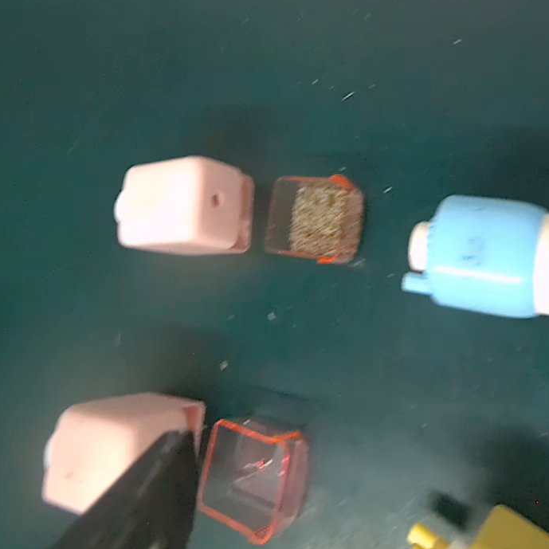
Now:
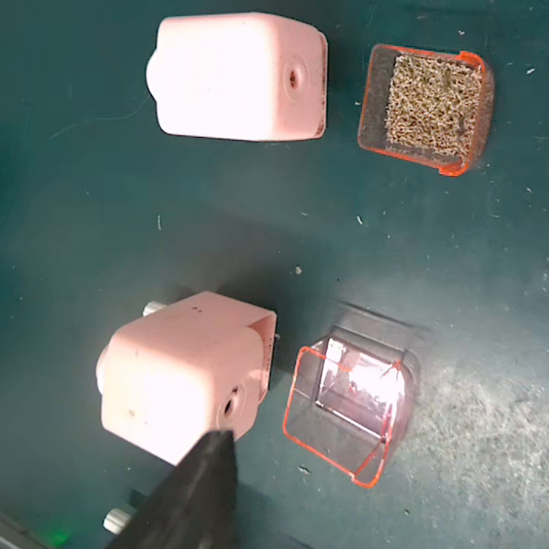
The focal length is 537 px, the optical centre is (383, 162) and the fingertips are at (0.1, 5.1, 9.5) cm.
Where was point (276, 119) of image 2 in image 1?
[198, 226]
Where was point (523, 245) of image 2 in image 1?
[388, 319]
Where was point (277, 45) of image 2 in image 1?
[203, 175]
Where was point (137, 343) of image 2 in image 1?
[83, 414]
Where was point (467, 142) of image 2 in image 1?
[345, 243]
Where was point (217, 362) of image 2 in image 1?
[144, 424]
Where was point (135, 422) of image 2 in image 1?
[71, 484]
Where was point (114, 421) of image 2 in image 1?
[54, 489]
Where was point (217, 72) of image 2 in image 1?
[161, 198]
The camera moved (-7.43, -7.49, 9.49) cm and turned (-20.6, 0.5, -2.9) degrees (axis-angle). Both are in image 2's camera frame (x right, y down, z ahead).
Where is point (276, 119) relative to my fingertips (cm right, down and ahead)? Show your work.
In image 1: (198, 226)
Lens distortion: small, but non-square pixels can throw off triangulation
Depth by eye: about 25.1 cm
Right of the camera = (x - centre x) * depth / focal length = (276 - 383) * 25.1 / 537 = -5.0 cm
Down from the camera = (y - centre y) * depth / focal length = (119 - 162) * 25.1 / 537 = -2.0 cm
Offset = (right, down, depth) - fingertips = (-5.0, -2.0, 25.1) - (0.1, 5.1, 9.5) = (-5.1, -7.1, 15.6) cm
Between the fingers? no
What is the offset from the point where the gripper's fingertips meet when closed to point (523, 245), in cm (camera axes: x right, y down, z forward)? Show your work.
In image 1: (388, 319)
Lens distortion: small
Corrected for the turn = (388, 319) rotated by (20.6, -0.5, 2.9) degrees = (380, 122)
Parallax in x = 380 - 523 = -143 px
Pixels from centre = 380 - 383 = -3 px
Depth = (focal length * move right - pixels from centre * move ahead) / parallax = (537 * (-7.43) - (-3) * 9.49) / (-143) = (-3989.91 - (-28.47)) / (-143) = -3961.44 / (-143) = 27.7 cm
Right of the camera: about 7.2 cm
Down from the camera: about 4.0 cm
Offset = (right, down, depth) - fingertips = (7.2, 4.0, 27.7) - (0.1, 5.1, 9.5) = (7.1, -1.1, 18.2) cm
Between the fingers? no
